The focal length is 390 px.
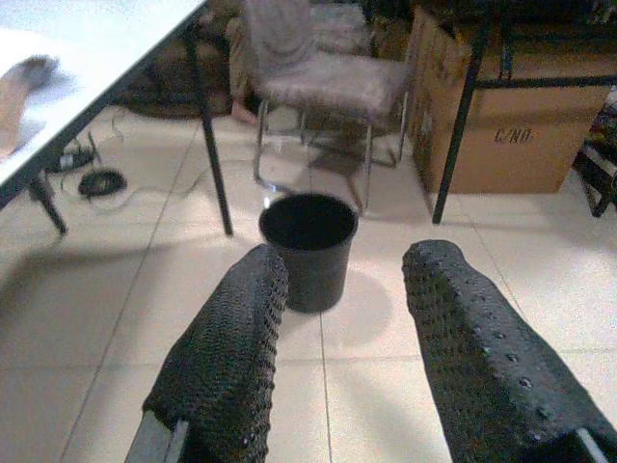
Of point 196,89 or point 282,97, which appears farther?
point 282,97

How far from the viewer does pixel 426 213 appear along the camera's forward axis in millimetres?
1320

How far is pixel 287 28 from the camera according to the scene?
1.273 metres

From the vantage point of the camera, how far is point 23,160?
14.53 inches

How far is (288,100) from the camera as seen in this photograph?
1182 millimetres

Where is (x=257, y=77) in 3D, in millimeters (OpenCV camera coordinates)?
(-165, -474, 1203)

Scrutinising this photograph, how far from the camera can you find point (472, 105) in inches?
46.63

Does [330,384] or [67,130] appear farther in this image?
[330,384]

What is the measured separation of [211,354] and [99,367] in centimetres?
103.6

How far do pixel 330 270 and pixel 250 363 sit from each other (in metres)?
0.863

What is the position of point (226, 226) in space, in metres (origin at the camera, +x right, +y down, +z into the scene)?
(-0.268, -0.016, 1.229)

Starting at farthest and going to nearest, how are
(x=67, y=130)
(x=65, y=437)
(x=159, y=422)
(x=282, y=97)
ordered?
1. (x=282, y=97)
2. (x=65, y=437)
3. (x=67, y=130)
4. (x=159, y=422)

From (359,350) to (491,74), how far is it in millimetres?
833

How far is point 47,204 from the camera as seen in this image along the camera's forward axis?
46.82 inches

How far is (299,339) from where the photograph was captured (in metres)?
0.973

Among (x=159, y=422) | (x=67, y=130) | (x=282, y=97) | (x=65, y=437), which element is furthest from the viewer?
(x=282, y=97)

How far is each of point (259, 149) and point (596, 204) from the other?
3.900 ft

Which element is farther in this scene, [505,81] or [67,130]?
[505,81]

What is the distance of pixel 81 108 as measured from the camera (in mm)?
463

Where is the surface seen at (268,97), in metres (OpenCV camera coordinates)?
(-0.133, -0.414, 1.212)

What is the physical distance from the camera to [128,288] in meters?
1.094

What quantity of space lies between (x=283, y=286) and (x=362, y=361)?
2.936 ft

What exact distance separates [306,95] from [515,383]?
117.4cm
